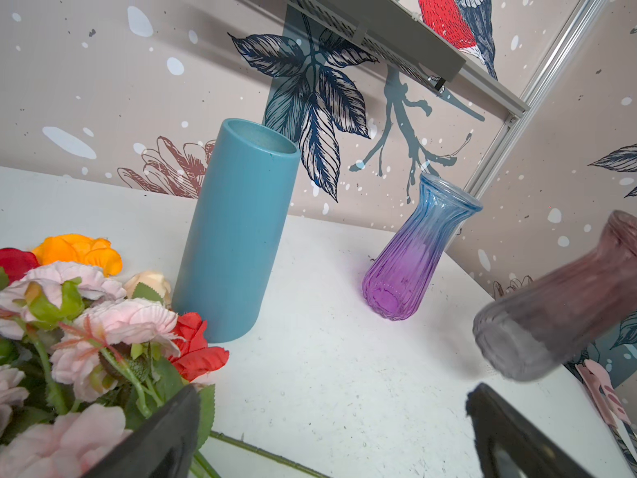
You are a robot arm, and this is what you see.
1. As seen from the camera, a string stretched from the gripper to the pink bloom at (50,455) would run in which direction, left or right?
left
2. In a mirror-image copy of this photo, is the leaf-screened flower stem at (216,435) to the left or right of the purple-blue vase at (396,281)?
right
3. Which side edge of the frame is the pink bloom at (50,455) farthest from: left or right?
right
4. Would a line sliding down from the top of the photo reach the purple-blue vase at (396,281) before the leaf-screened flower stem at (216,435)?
yes
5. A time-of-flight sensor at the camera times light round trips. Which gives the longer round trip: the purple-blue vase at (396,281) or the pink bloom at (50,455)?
the purple-blue vase
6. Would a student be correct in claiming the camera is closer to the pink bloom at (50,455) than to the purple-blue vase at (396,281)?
yes
